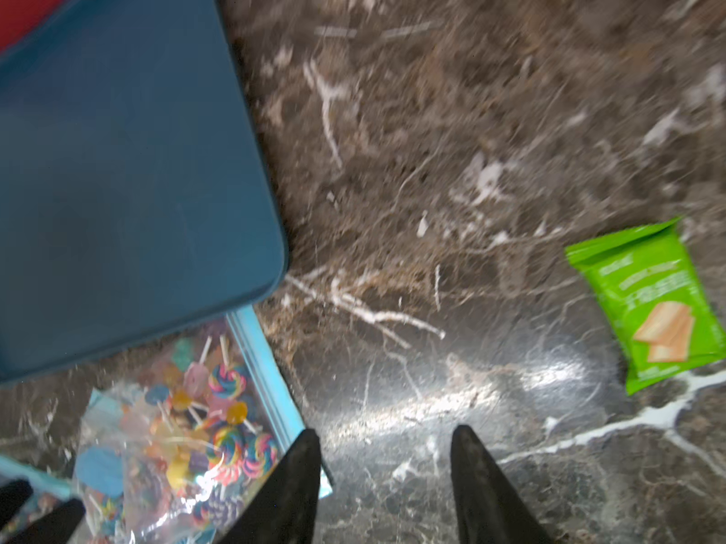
spatial distance the surface at (x=599, y=310) to the surface at (x=388, y=389): 139 millimetres
which farther the surface at (x=365, y=228) or the surface at (x=204, y=241): the surface at (x=204, y=241)
greater camera distance (the surface at (x=278, y=395), the surface at (x=56, y=216)): the surface at (x=56, y=216)
the surface at (x=365, y=228) / the surface at (x=56, y=216) distance: 287 millimetres
the surface at (x=388, y=389) z distance from camera: 213 millimetres
camera proximity the surface at (x=222, y=377) vs the surface at (x=599, y=310): the surface at (x=599, y=310)
